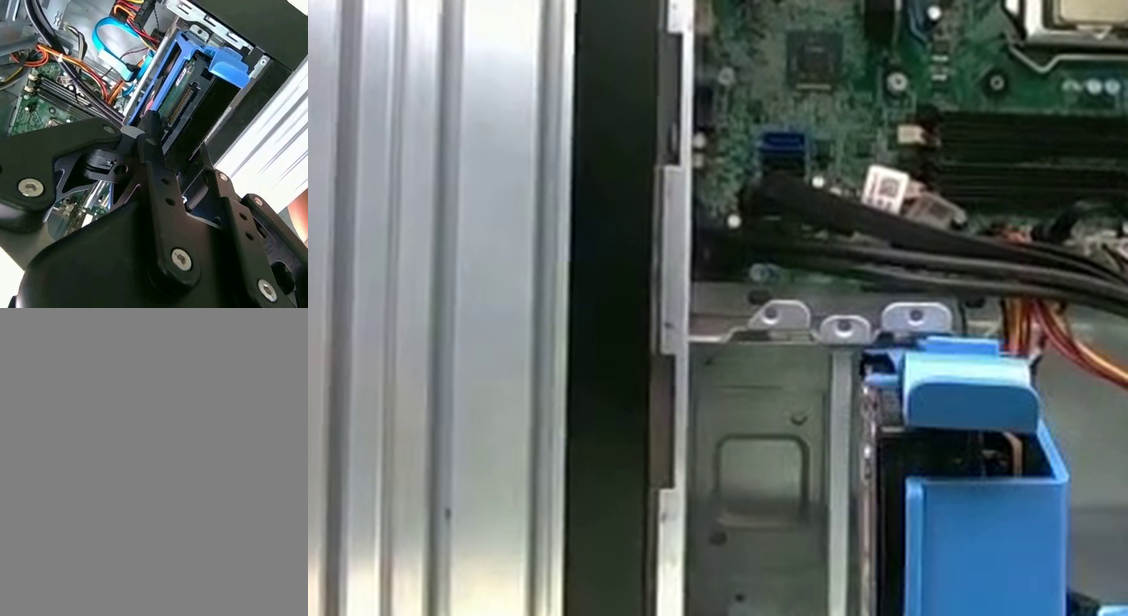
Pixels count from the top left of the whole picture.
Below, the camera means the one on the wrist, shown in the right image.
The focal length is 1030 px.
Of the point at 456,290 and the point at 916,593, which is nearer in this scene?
the point at 916,593

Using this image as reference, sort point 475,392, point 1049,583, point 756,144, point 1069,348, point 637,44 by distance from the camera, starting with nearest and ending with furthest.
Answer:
point 1049,583 < point 637,44 < point 1069,348 < point 756,144 < point 475,392

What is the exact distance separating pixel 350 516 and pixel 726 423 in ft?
0.50

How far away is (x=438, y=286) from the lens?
425mm

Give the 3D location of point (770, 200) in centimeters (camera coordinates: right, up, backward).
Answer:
(1.8, 3.5, -34.1)

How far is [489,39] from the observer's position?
42.5cm

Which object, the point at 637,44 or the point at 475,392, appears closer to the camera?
the point at 637,44

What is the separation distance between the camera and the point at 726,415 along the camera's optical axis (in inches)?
16.06

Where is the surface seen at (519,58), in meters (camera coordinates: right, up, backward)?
(-0.077, 0.099, -0.424)

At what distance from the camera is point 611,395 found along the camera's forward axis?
0.24 m

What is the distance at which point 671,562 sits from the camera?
0.24 m

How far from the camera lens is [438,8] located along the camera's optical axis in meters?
0.43

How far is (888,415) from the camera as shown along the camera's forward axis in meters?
0.14

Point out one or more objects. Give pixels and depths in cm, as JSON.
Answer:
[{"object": "blue bracket", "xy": [979, 562], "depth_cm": 11.9}]

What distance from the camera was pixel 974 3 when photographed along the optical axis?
0.39 m

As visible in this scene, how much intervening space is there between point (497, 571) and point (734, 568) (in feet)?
0.30

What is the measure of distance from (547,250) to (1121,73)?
0.24m

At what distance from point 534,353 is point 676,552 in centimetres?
18.8
